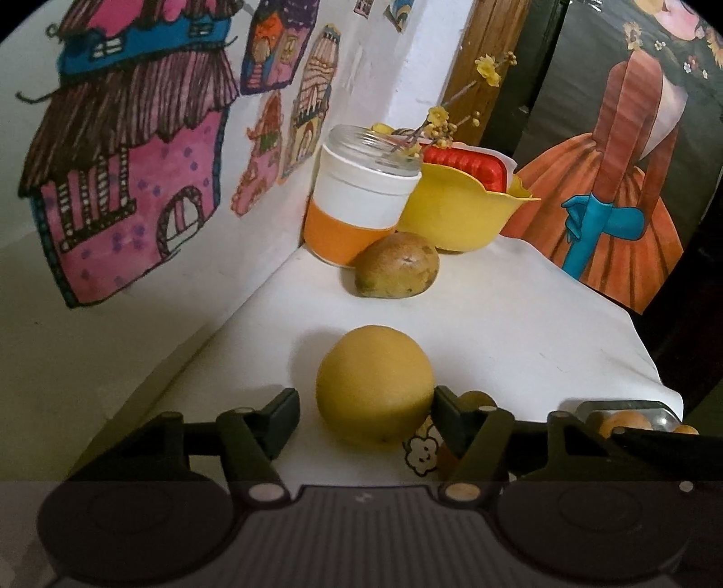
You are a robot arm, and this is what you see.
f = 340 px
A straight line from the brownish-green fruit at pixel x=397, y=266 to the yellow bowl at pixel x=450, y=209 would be 0.106 m long.
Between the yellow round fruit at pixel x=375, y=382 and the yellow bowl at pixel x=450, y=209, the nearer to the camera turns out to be the yellow round fruit.
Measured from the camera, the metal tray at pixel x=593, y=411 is 0.213 m away.
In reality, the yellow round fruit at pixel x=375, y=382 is 0.050 m wide.
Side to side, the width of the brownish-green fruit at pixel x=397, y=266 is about 0.066 m.
